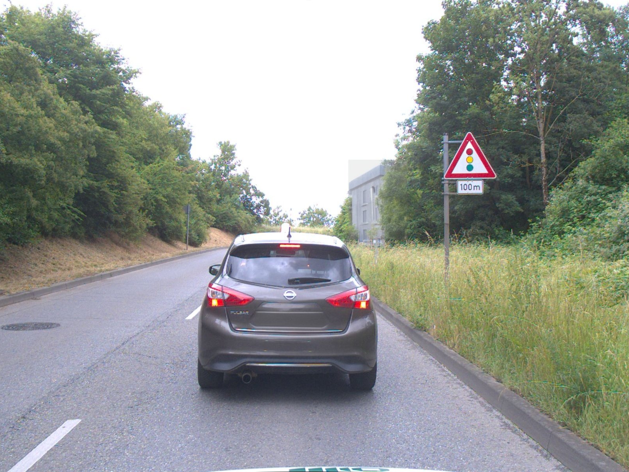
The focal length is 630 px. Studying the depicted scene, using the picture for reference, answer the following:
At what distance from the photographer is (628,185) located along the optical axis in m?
21.6

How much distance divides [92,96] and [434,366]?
2008 cm

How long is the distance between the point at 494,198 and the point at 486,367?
83.6 ft

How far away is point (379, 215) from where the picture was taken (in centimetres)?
2226

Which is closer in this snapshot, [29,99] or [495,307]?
[495,307]

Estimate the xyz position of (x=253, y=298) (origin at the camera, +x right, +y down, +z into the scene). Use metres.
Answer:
(-0.56, 0.55, 5.82)

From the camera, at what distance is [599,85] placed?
99.4ft

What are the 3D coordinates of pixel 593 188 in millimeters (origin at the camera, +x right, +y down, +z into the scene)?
(9589, -1569, 21945)

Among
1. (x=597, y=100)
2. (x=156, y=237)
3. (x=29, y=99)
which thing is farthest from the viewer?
(x=156, y=237)

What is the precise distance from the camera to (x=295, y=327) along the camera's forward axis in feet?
18.8

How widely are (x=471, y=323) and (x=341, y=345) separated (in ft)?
9.35

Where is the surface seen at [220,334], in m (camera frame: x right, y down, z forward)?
(-0.84, 0.84, 5.66)

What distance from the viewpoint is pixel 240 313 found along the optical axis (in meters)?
5.82

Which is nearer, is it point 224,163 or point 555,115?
point 555,115

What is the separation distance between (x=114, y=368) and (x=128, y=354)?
0.80 m

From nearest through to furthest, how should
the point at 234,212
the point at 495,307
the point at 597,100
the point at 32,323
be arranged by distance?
the point at 495,307
the point at 32,323
the point at 597,100
the point at 234,212

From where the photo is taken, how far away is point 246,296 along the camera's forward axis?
5855 mm

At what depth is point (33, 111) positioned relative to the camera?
1520cm

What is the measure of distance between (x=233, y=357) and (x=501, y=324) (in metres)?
3.10

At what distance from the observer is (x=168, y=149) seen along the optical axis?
3621 centimetres

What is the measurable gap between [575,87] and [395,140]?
18191 mm

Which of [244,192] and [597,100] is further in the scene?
[244,192]

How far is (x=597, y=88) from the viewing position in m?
32.8
